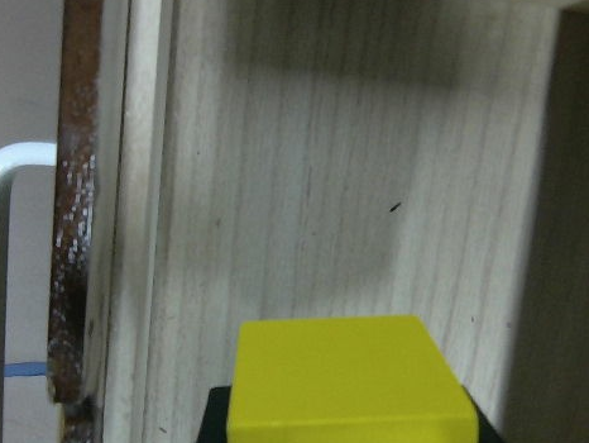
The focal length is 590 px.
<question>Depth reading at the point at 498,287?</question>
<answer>246 millimetres</answer>
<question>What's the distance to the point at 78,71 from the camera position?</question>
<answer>141 millimetres</answer>
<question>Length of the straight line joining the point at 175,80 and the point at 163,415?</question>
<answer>131 millimetres</answer>
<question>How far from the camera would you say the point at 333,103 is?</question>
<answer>220 millimetres</answer>
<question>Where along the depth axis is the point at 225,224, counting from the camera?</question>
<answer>224 millimetres</answer>
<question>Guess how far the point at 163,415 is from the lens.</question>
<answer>235 millimetres</answer>
